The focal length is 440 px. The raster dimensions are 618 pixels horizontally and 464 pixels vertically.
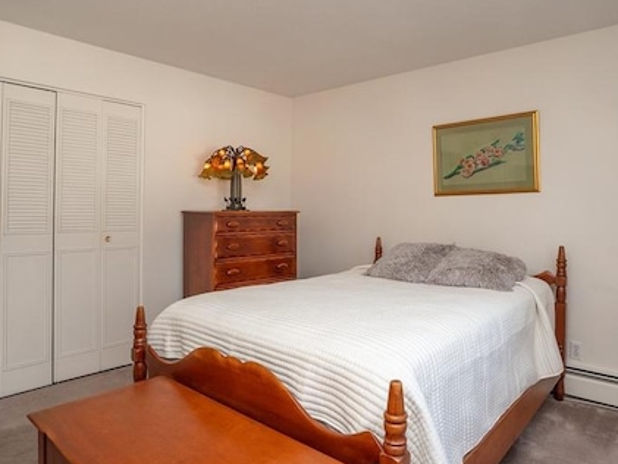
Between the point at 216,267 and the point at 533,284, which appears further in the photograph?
the point at 216,267

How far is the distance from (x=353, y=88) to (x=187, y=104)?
1.53 metres

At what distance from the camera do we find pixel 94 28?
9.89 feet

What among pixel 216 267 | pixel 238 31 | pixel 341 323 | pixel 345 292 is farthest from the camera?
pixel 216 267

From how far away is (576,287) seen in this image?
9.39 feet

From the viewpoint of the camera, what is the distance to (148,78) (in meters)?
3.66

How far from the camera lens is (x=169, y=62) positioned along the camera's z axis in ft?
12.1

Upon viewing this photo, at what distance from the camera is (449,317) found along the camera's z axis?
1.85 meters

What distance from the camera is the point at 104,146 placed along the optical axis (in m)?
3.47

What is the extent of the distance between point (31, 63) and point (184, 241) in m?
1.67

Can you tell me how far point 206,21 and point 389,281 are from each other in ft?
6.86

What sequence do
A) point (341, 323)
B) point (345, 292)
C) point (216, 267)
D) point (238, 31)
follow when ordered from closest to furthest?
point (341, 323) → point (345, 292) → point (238, 31) → point (216, 267)

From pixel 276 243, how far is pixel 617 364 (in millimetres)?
2684

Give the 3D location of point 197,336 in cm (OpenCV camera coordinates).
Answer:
(-49, 47, 207)

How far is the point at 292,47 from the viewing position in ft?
10.6

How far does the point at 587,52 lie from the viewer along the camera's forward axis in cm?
274

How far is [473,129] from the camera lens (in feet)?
10.8

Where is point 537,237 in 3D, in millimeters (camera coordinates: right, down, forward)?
(1649, 35, 3023)

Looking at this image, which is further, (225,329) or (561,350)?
(561,350)

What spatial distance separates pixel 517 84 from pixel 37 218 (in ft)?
11.6

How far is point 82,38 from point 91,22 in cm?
37

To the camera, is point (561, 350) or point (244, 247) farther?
point (244, 247)

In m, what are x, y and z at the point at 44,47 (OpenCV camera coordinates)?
(-1.81, -1.28, 3.14)
